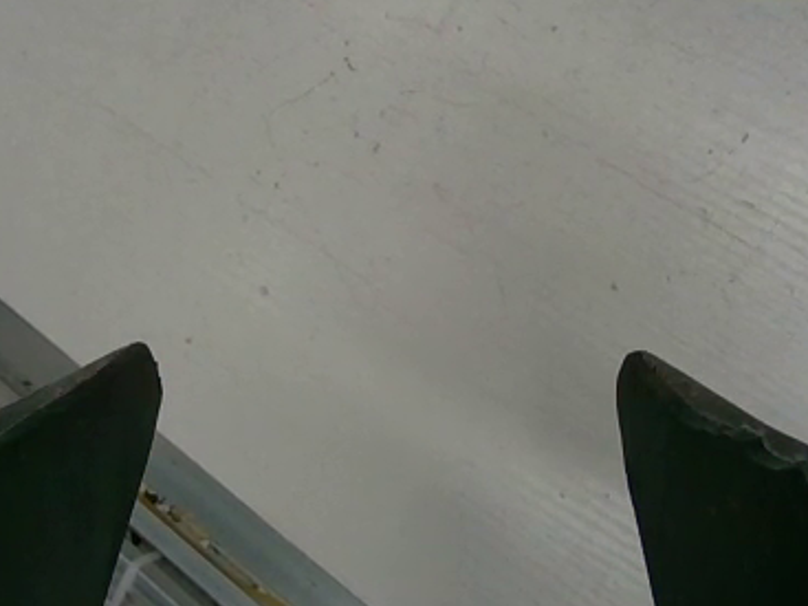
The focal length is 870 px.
- the ribbed aluminium rail seen at (247, 604) left or right of hand: left
